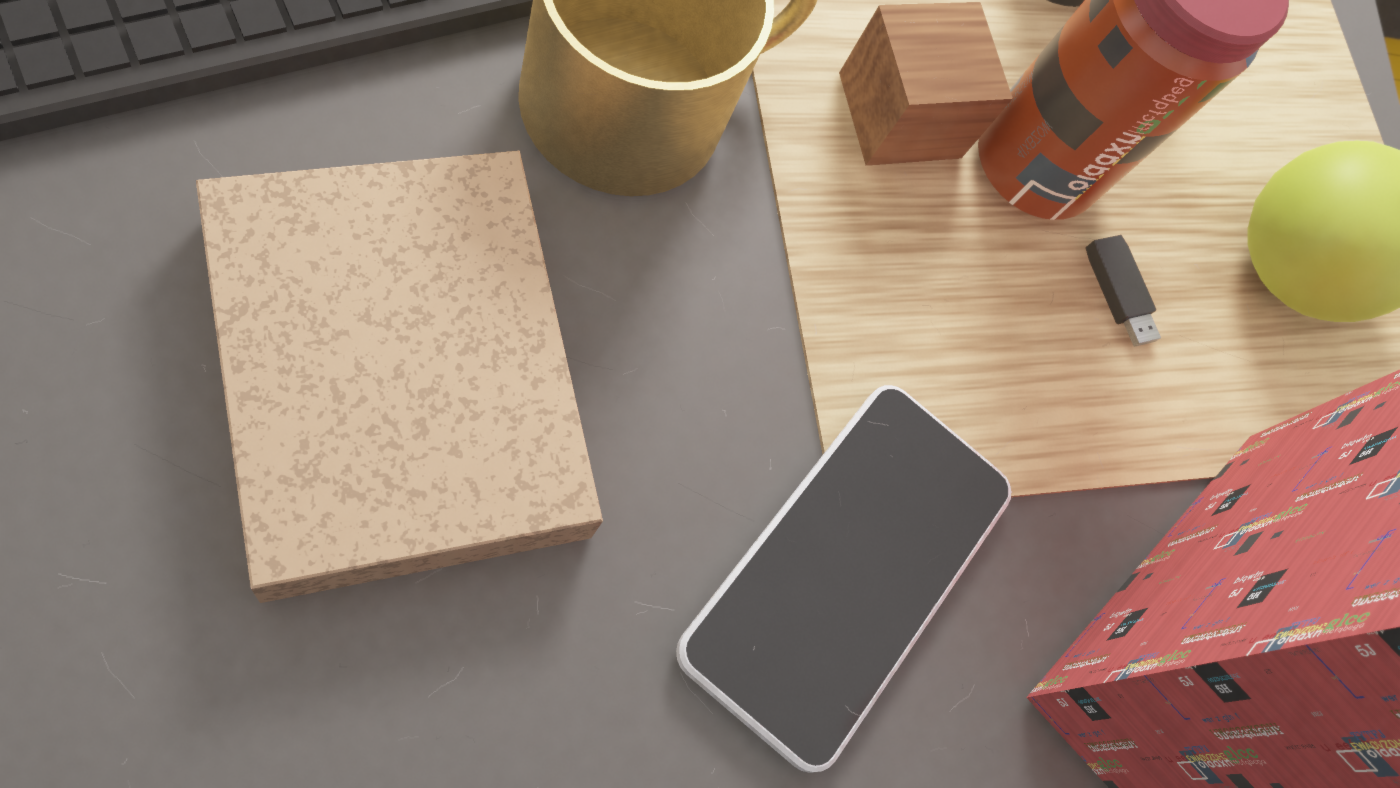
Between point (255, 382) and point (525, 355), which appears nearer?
point (255, 382)

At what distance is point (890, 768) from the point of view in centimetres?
42.3

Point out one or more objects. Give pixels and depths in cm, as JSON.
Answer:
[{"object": "box", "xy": [391, 371], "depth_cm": 39.9}, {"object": "block", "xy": [923, 82], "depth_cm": 46.8}]

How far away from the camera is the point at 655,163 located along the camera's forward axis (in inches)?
17.77

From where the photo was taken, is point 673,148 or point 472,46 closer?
point 673,148

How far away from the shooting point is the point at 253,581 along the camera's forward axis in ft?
1.20

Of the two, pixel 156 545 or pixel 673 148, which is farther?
pixel 673 148

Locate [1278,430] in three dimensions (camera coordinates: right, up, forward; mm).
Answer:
(240, -15, 481)

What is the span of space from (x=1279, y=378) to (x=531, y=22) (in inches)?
14.17

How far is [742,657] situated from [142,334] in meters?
0.24

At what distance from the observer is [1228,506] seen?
1.470ft

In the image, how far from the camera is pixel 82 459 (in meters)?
0.39

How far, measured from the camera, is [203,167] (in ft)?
1.43

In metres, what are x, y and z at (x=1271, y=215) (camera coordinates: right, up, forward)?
(0.247, 0.077, 0.501)

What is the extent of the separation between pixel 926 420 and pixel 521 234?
6.85 inches

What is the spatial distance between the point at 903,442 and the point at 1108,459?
96 mm

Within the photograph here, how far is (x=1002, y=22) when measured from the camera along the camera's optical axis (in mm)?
553

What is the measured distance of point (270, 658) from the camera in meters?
0.39
